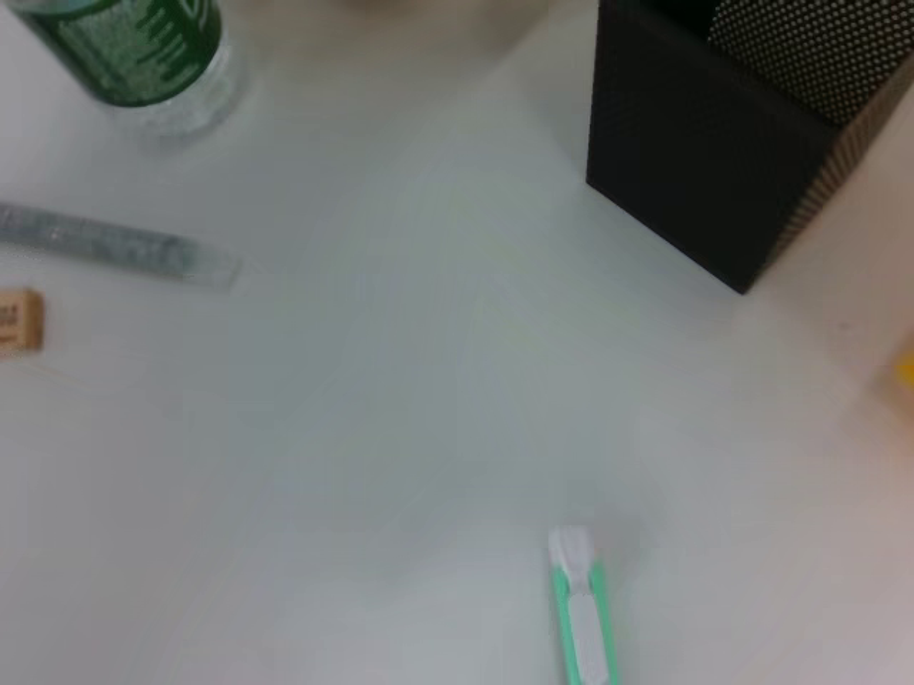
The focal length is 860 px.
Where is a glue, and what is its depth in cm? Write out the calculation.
Pixel: (116, 243)
Edges: (113, 267), (122, 225)
Size in the image = sqrt((122 - 113)^2 + (267 - 225)^2) = 43 px
Physical size ≈ 1.6 cm
Depth = focal length * physical size / size in the image = 860 * 1.6 / 43 = 32.0 cm
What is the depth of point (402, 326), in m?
0.310
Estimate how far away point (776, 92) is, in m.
0.203
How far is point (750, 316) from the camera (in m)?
0.298
